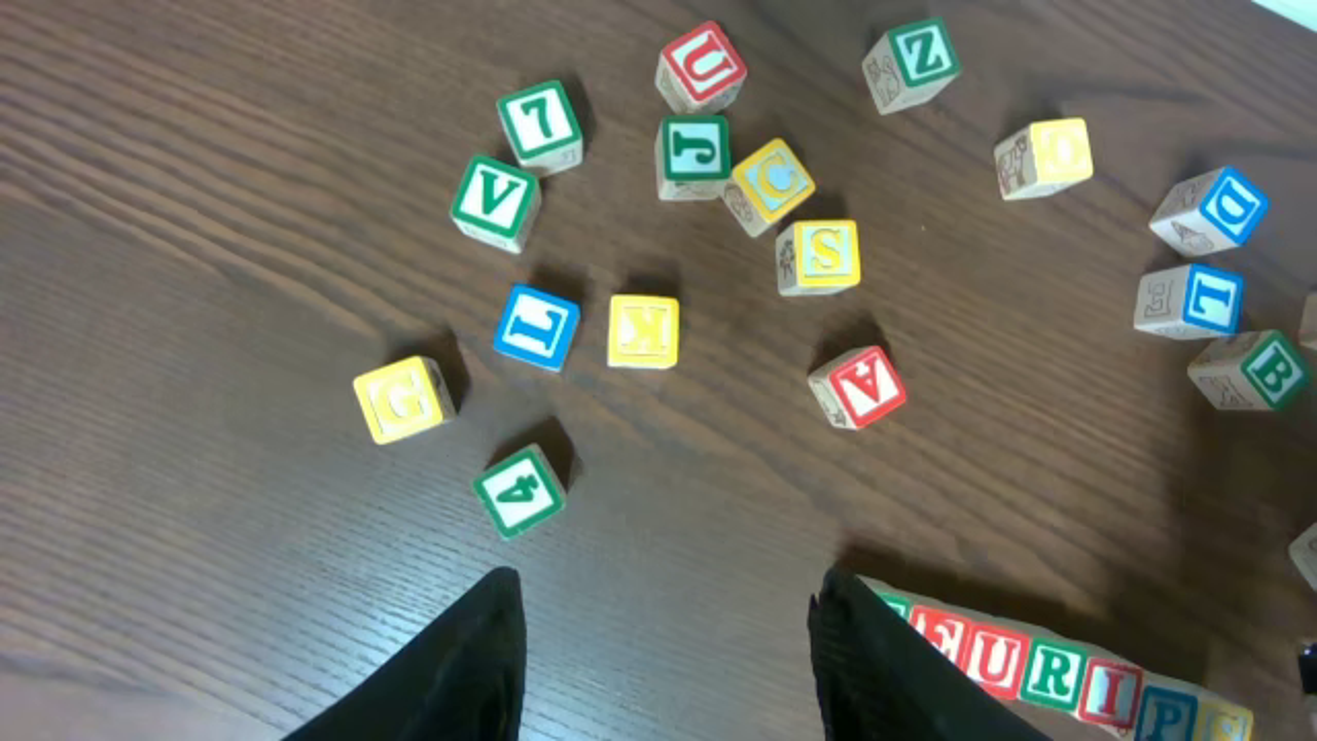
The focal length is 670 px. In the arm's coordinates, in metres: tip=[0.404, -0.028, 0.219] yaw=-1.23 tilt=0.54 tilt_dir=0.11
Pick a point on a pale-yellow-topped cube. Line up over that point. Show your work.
Pale-yellow-topped cube: at (643, 315)
Going straight down, the gripper lands at: (595, 473)
Error right in the image ~ 0.018 m
Error up in the image ~ 0.071 m
Image right, in the arm's axes = (cos(yaw), sin(yaw)) = (cos(-1.23), sin(-1.23)) = (0.334, -0.942)
Image up, in the arm's axes = (-sin(yaw), cos(yaw)) = (0.942, 0.334)
Move = error right * image right + error up * image up = 0.018 * (0.334, -0.942) + 0.071 * (0.942, 0.334) = (0.073, 0.007) m
Target = tip + move = (0.404, -0.028) + (0.073, 0.007) = (0.477, -0.021) m
Distance to move = sqrt(0.073**2 + 0.007**2) = 0.073 m
Lined up before moving (within 0.02 m)? 0.073 >= 0.02, so no
